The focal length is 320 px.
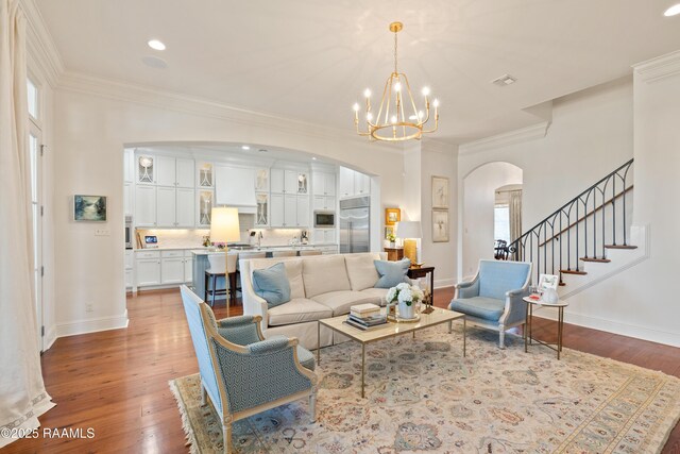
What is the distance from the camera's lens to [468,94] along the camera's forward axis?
14.6ft

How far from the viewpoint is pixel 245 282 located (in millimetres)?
3605

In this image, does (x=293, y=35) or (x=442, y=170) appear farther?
(x=442, y=170)

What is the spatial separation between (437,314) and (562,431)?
4.64 ft

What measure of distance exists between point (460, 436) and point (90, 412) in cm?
260

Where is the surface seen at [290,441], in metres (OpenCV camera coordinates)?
(-0.31, 1.34, 2.01)

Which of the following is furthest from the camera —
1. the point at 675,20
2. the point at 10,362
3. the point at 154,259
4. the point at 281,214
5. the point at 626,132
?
the point at 281,214

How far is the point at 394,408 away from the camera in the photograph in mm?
2365

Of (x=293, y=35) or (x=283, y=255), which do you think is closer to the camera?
(x=293, y=35)

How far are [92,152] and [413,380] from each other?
454 cm

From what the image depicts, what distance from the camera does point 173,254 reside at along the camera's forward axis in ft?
23.3

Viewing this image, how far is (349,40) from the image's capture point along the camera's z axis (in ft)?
10.4

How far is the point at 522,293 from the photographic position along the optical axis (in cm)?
372

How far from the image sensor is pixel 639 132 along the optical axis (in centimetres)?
383

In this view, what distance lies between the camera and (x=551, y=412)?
7.64ft

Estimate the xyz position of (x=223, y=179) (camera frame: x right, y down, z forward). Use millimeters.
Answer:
(-2843, -1168, 7871)

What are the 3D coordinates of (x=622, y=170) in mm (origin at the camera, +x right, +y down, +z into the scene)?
(4126, -824, 4711)

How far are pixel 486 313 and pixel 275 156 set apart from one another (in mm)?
6296

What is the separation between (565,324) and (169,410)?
4843mm

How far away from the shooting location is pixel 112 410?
237 cm

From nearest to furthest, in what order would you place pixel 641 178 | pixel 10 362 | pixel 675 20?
pixel 10 362 → pixel 675 20 → pixel 641 178

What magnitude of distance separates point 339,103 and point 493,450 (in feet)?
14.3

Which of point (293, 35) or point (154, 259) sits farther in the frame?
point (154, 259)
